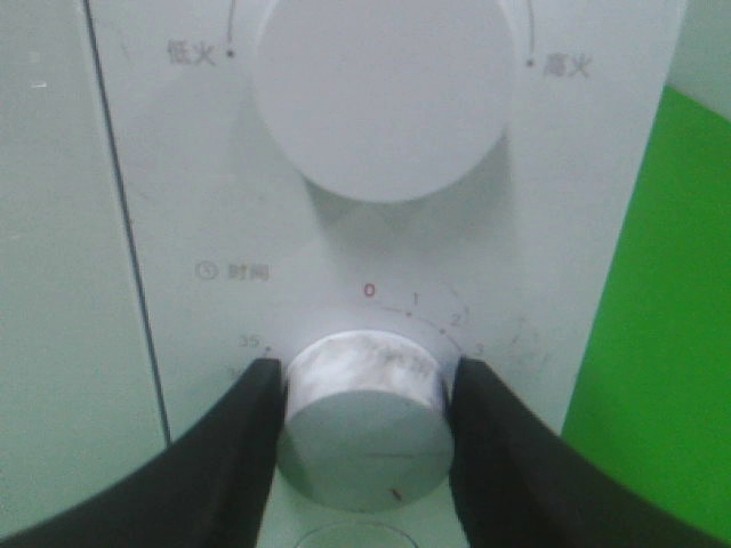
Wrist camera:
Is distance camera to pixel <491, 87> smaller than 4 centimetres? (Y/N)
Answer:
N
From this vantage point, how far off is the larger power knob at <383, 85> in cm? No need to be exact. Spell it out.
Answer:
eight centimetres
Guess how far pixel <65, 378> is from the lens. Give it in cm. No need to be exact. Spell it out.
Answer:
thirteen centimetres
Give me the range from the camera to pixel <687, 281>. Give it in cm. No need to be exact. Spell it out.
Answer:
thirty-eight centimetres
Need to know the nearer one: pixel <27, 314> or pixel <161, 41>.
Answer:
pixel <161, 41>
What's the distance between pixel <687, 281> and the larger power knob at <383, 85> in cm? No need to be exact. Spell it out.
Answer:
thirty-six centimetres
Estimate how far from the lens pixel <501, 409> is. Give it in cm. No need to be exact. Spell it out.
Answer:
ten centimetres
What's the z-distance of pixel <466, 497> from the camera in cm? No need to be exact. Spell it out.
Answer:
eleven centimetres
